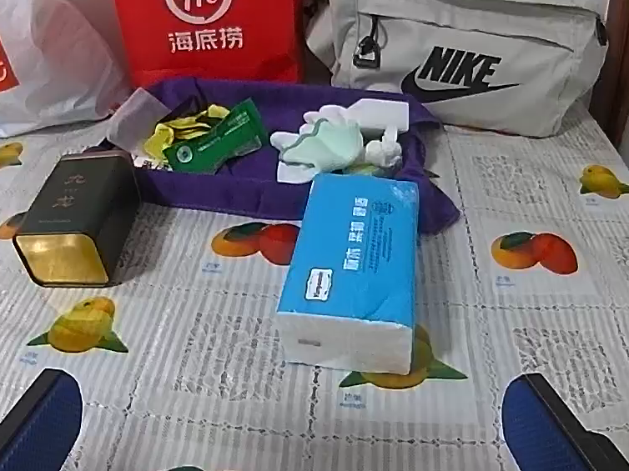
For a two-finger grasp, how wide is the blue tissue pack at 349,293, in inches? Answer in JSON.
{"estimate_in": 3.3}
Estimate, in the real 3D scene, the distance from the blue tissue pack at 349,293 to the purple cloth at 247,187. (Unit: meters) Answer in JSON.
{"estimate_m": 0.176}
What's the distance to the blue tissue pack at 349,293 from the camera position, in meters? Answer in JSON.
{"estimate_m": 0.323}
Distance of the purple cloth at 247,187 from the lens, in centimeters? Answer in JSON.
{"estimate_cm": 46.1}
